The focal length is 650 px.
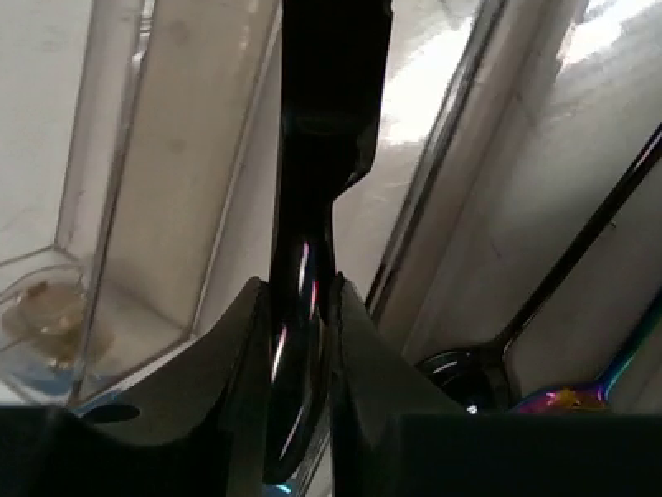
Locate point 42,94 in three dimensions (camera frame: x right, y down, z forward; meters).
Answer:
(-0.118, -0.063, 0.260)

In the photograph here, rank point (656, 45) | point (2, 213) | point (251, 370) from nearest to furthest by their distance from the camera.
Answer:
point (251, 370)
point (656, 45)
point (2, 213)

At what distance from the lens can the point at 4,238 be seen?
0.295 m

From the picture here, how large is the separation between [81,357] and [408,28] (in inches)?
6.14

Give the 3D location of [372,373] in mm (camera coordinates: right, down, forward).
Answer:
(6, 18, 92)

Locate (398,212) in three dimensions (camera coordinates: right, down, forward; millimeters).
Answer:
(21, -12, 205)

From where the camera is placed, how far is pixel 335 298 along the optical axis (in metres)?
0.133

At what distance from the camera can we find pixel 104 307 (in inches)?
9.93

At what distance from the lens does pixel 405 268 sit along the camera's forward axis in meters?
0.209

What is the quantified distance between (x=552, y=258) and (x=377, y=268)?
0.056m

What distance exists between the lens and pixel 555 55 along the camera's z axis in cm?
17.3

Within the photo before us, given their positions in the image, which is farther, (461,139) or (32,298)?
(32,298)

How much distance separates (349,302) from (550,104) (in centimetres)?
9.0

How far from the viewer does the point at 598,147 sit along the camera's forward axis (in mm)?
174

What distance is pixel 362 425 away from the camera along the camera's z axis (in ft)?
0.234

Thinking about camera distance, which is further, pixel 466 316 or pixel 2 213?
pixel 2 213

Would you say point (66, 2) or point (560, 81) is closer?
point (560, 81)

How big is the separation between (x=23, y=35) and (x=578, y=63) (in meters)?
0.212

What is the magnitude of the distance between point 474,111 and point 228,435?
0.453 feet

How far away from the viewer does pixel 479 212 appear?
0.635 ft

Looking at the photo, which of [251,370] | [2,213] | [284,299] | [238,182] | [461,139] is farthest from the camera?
[2,213]

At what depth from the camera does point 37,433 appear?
0.035 m

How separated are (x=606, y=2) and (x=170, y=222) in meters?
0.166
